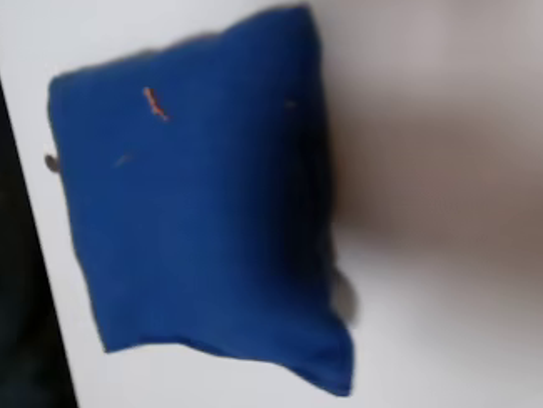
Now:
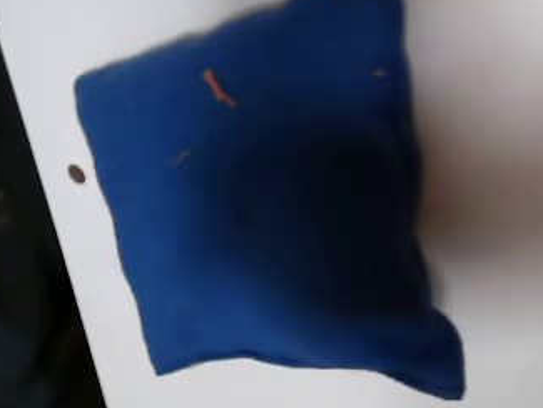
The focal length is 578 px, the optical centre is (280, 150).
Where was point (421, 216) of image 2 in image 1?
[340, 232]
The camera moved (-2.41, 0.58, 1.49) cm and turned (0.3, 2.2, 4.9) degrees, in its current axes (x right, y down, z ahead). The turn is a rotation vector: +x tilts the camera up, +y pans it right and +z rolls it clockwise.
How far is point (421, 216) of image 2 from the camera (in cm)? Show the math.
In image 1: (340, 232)
Lens distortion: small
Corrected for the turn = (340, 232) rotated by (-0.3, -2.2, -4.9) degrees = (325, 230)
Disparity in x = 325 - 421 = -96 px
Pixels from centre = 325 - 280 = 45 px
Depth = (focal length * move right - pixels from centre * move ahead) / disparity = (578 * (-2.41) - 45 * 1.49) / (-96) = (-1392.98 - 67.05) / (-96) = -1460.03 / (-96) = 15.2 cm
